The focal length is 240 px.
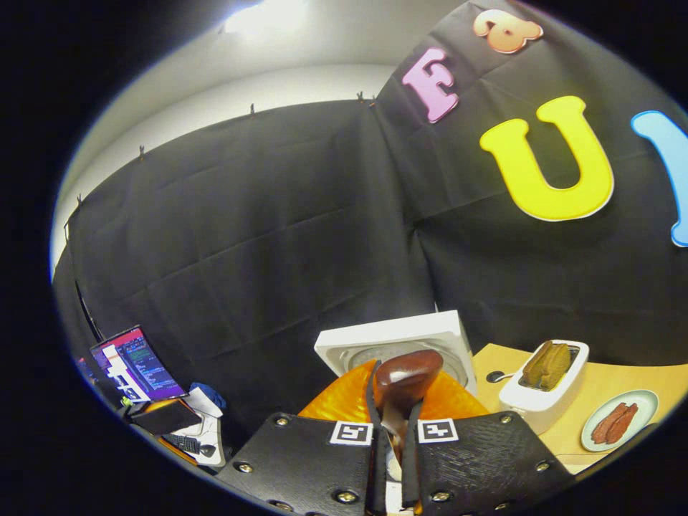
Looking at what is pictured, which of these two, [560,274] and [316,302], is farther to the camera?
[316,302]

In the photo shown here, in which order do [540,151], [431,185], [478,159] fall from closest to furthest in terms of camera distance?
[540,151] → [478,159] → [431,185]

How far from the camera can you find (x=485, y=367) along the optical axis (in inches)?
20.18

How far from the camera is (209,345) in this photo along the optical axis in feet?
2.853

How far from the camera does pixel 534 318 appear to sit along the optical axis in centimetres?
43.3

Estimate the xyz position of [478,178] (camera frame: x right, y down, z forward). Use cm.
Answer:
(34.9, -24.9, 51.0)

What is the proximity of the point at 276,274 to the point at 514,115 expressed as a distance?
0.997 meters

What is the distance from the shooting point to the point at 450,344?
0.231 metres

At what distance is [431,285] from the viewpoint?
96.0cm

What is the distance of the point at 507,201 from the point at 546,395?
1.625ft

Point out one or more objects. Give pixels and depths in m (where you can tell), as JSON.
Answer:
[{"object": "plate", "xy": [619, 423]}, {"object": "open cooker lid", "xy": [397, 344], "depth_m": 0.268}, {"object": "white toaster", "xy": [538, 396], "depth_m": 0.202}, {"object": "table", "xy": [605, 390]}]

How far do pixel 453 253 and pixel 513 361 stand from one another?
0.460 meters

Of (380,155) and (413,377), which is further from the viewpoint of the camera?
(380,155)

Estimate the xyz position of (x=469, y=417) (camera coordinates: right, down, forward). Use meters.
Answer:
(0.043, 0.069, 0.057)

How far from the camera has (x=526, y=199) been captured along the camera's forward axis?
382 millimetres

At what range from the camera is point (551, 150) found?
0.890 ft

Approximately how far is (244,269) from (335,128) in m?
0.892

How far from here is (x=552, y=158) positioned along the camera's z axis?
0.280 meters
